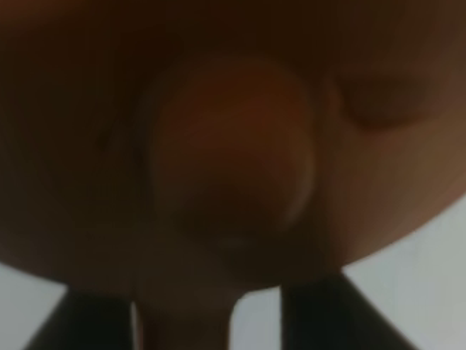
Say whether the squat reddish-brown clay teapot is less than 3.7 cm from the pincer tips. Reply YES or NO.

NO.

